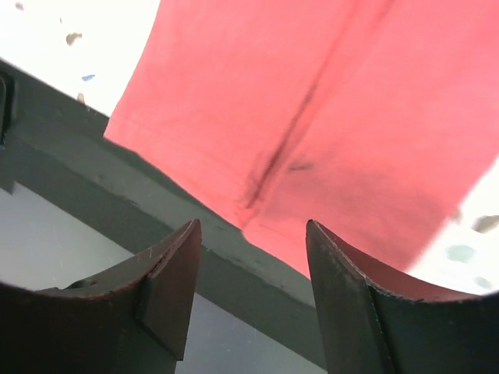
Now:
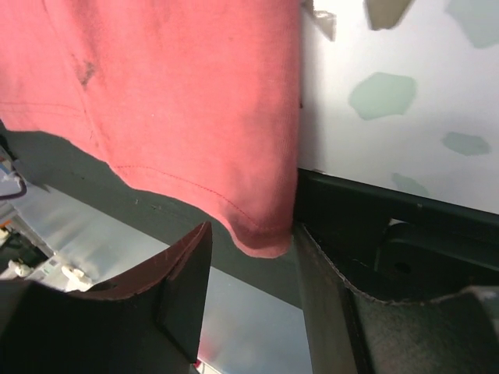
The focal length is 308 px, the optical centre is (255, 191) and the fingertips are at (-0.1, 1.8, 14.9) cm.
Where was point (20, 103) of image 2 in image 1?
[154, 131]
